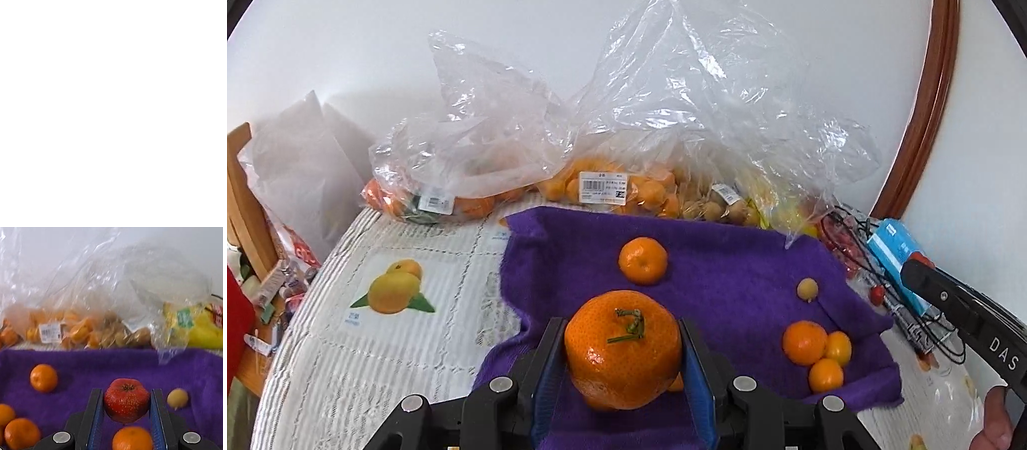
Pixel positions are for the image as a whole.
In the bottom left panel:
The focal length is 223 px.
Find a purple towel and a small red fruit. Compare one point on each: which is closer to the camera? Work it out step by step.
Purple towel: pixel (209, 378), depth ≈ 25.9 cm
Small red fruit: pixel (127, 399), depth ≈ 10.7 cm
Comparison: 10.7 < 25.9
Closer to the camera: small red fruit
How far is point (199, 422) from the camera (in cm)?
23.5
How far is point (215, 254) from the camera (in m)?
0.400
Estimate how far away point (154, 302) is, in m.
0.293
